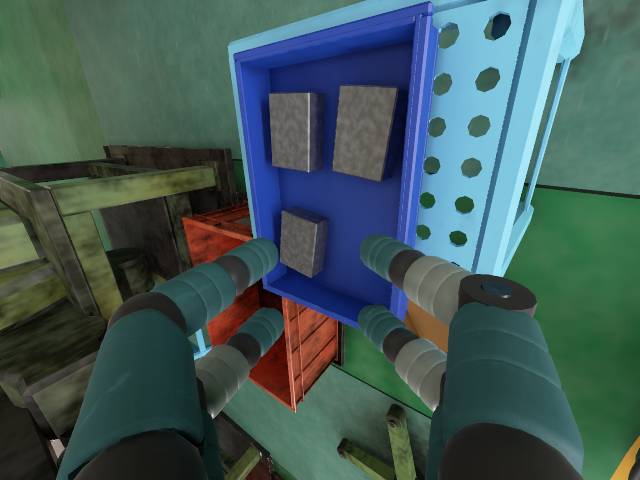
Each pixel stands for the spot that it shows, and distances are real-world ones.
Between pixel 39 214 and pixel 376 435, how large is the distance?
4.394 ft

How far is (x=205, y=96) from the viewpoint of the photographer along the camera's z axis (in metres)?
1.010

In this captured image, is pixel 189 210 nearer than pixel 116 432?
No

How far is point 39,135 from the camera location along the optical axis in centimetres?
252.9

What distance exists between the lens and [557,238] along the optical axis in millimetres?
543

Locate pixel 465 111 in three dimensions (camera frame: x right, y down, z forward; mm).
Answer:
(108, -95, 200)

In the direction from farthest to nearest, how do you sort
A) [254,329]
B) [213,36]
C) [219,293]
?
[213,36]
[254,329]
[219,293]

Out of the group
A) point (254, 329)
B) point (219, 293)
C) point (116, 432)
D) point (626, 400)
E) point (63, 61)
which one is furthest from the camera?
point (63, 61)

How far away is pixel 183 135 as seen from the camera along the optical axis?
1.174m

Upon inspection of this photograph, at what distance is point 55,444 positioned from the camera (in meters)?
4.229

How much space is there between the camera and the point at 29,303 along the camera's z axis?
2.599 ft

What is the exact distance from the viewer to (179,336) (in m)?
0.063

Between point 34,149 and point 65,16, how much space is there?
2.123m

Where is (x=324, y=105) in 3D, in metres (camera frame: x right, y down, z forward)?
(0.004, -0.129, 0.257)

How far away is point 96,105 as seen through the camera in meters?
1.587

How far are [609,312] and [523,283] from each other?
0.144 meters

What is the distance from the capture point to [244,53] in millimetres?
243

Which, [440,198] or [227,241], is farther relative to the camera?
[227,241]

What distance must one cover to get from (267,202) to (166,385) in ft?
0.914

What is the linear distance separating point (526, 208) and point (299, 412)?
1379 millimetres

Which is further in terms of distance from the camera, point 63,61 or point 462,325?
point 63,61

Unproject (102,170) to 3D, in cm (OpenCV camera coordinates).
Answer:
(-107.7, -34.4, 133.1)

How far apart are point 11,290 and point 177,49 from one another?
0.959 meters
